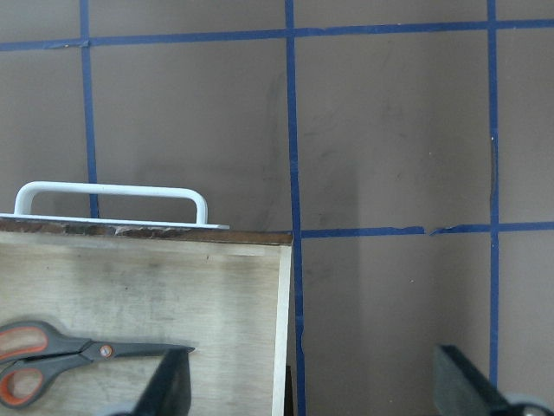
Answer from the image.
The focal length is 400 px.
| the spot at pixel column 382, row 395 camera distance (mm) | 496 |
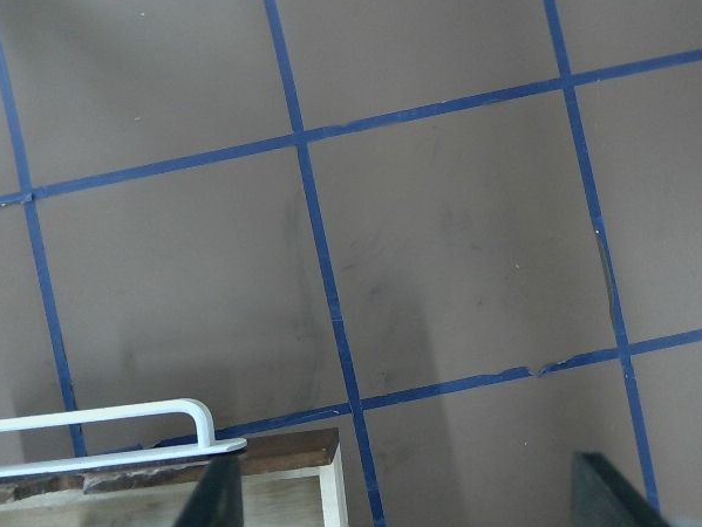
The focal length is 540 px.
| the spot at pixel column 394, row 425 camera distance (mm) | 472 |
